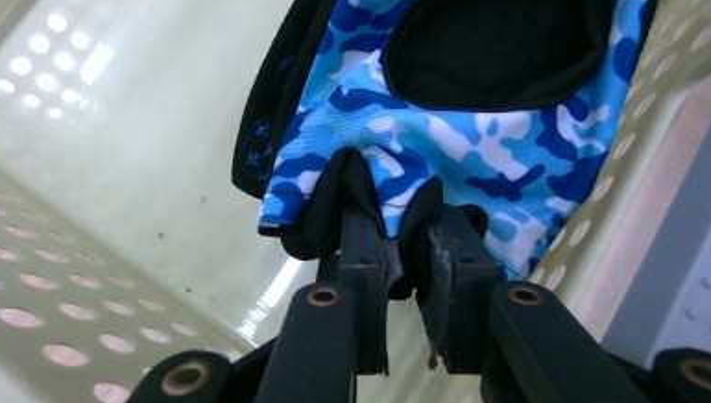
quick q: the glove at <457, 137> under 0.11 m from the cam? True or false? true
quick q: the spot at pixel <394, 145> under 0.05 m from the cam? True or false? false
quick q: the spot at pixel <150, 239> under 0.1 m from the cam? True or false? false
